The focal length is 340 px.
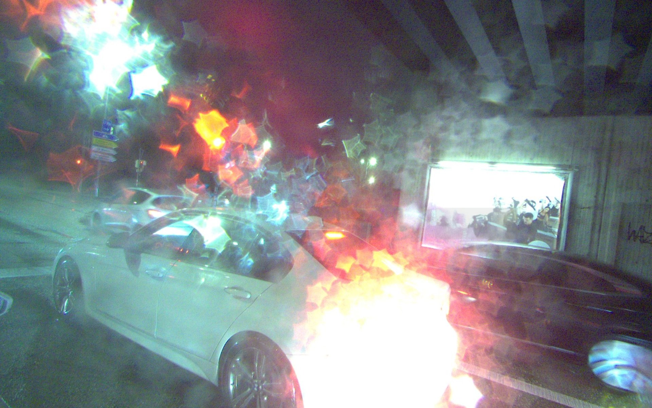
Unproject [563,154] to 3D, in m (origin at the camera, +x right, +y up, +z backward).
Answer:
(6.49, 1.56, -9.20)

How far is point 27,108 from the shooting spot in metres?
53.9

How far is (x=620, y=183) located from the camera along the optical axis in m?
8.57

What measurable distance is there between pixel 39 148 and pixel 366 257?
6781cm

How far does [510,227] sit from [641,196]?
117 inches

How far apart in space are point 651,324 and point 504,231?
252 inches

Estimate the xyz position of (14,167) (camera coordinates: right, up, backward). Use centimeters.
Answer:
(-4249, 597, -4552)

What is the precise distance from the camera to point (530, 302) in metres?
4.00

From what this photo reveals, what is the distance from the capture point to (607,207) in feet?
28.6

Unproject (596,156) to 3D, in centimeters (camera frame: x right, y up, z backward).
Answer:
(709, 143, -885)

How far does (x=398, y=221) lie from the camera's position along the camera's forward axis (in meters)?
11.4

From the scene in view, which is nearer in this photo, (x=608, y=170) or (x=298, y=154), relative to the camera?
(x=608, y=170)

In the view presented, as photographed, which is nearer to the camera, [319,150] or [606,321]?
[606,321]

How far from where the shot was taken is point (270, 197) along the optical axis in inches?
2759

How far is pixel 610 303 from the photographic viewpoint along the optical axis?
12.6 ft

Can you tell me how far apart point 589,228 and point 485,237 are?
250cm

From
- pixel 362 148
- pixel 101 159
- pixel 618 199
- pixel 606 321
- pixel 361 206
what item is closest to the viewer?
pixel 606 321

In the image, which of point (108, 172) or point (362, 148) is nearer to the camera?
point (362, 148)

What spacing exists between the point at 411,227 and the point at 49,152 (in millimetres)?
58729

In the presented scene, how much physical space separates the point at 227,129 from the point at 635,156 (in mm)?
59696

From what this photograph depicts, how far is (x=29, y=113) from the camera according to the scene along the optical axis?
54.2 metres

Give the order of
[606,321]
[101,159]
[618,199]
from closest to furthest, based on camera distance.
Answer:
[606,321] → [618,199] → [101,159]

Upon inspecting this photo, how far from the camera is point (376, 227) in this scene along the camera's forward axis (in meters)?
14.0
